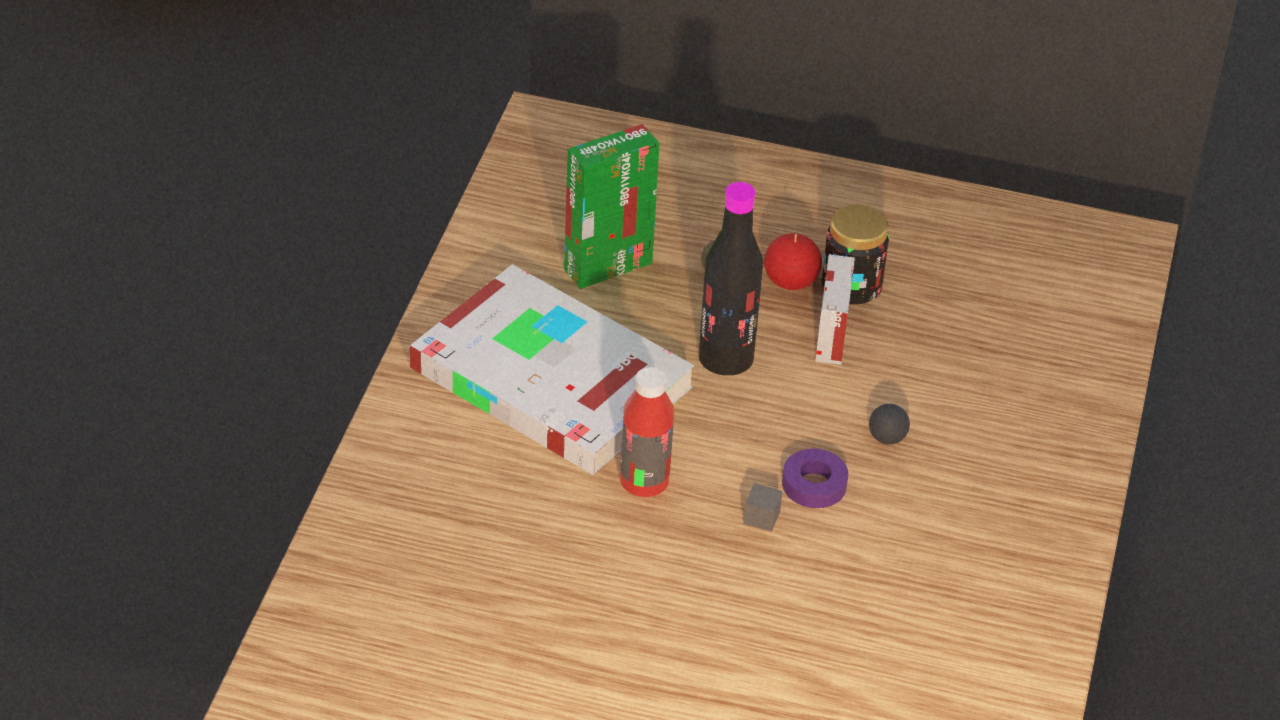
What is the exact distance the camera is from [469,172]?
415.2cm

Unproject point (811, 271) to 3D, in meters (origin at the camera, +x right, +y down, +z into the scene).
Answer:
(0.187, -0.097, 3.009)

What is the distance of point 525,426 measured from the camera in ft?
9.354

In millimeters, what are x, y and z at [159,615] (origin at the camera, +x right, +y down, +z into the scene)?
(-609, 324, 3491)

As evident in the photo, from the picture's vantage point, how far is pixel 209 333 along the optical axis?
152.45 inches

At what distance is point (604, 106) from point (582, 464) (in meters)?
0.709

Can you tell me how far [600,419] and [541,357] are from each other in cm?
11.0

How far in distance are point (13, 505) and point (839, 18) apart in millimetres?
1275

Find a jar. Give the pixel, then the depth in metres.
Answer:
[861, 244], 2.964 metres

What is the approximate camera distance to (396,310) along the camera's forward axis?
3923 millimetres

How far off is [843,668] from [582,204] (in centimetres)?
60.6

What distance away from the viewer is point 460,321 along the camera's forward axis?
2.935 metres

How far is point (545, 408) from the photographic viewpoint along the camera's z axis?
9.334 ft

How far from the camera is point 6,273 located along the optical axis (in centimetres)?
394.5

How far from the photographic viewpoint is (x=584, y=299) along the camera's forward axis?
301.6 cm

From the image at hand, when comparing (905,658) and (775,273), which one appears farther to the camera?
(775,273)

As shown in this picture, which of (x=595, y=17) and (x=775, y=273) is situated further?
(x=595, y=17)

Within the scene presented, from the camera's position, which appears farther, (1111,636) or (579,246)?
(1111,636)
